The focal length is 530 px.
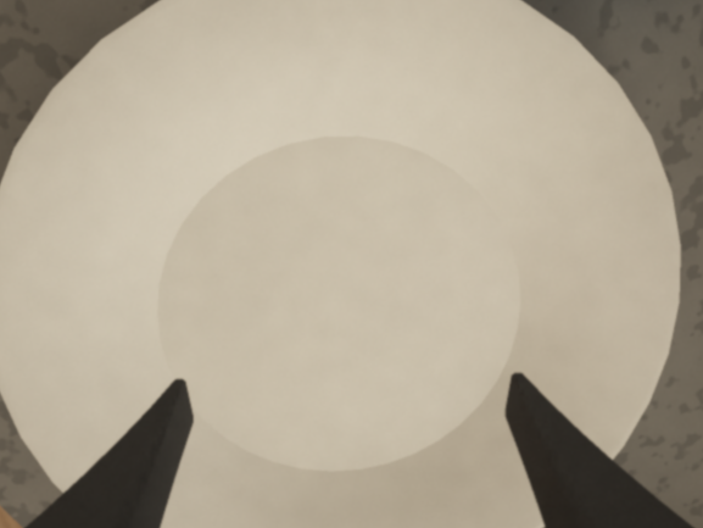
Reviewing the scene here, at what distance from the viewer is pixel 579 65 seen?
0.548 feet

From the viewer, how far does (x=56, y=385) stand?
0.190 m

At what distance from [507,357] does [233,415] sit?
0.373 ft

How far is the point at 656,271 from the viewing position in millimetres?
194

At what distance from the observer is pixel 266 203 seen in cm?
18.9

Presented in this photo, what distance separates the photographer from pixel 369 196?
0.630ft

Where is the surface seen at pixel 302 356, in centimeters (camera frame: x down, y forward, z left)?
(3.6, 21.0, 1.9)

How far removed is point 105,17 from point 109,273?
0.084 meters

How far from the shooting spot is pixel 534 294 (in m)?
0.209

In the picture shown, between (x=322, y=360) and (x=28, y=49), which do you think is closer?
(x=28, y=49)

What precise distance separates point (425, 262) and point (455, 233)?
0.050 feet

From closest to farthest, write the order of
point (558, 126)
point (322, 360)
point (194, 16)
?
point (194, 16) → point (558, 126) → point (322, 360)

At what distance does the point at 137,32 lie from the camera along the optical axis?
5.98 inches

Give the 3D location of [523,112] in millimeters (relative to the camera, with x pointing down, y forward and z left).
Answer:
(-50, 178, -57)

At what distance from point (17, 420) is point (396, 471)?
148 millimetres

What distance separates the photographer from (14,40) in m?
0.169

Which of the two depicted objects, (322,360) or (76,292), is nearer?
(76,292)
